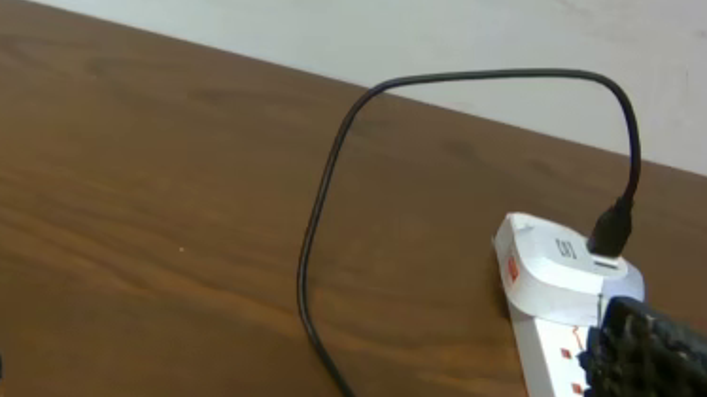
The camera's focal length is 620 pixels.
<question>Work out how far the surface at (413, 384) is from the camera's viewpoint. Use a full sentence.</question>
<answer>The surface at (413, 384) has a depth from the camera of 32.6 cm.</answer>
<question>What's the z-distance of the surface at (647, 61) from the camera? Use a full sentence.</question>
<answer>The surface at (647, 61) sits 56.0 cm from the camera.</answer>
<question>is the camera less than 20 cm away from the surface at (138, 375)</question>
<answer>no</answer>
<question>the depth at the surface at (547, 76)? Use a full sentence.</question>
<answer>In camera coordinates, the surface at (547, 76) has a depth of 58.0 cm.</answer>
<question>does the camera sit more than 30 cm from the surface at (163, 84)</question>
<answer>yes</answer>
